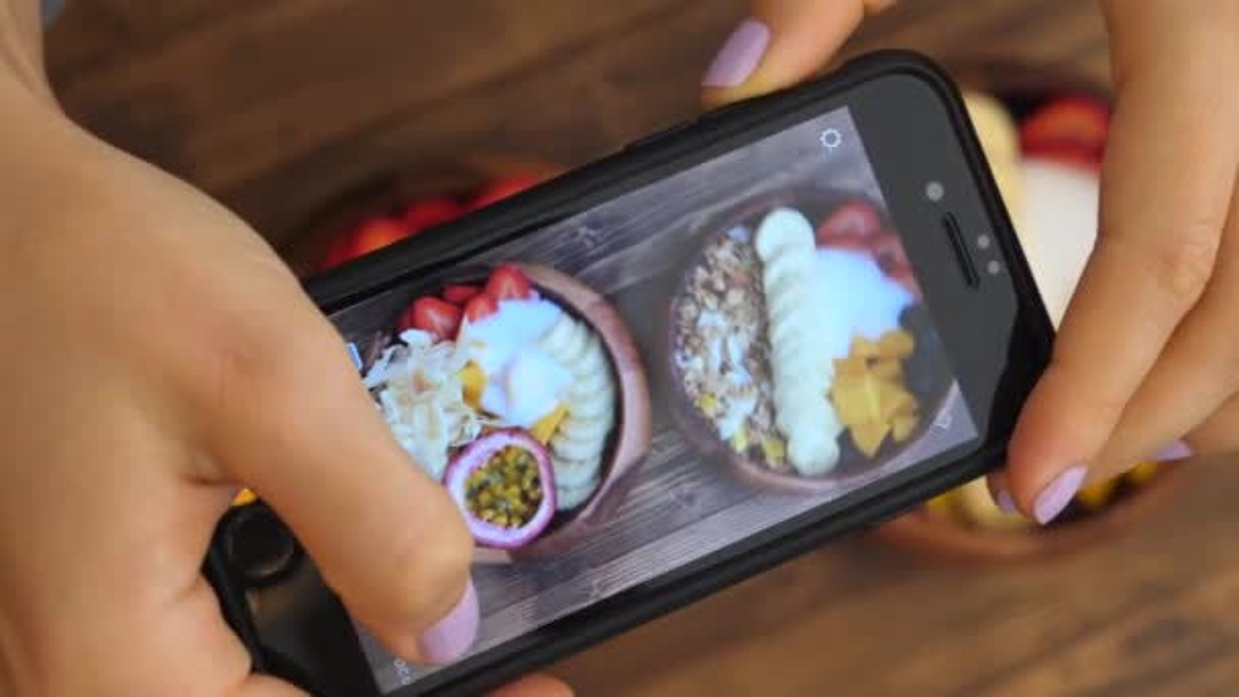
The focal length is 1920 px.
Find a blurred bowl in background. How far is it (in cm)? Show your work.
Pixel: (1056, 267)
Opposite edges: (1028, 557), (1048, 68)
Apparent size = sqrt((1048 - 1028)^2 + (557 - 68)^2) = 489 px
True size ≈ 14.5 cm
Depth = focal length * true size / apparent size = 1920 * 14.5 / 489 = 56.9 cm
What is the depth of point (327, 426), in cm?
36.7
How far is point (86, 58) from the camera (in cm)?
54.4
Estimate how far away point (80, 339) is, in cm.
37.2
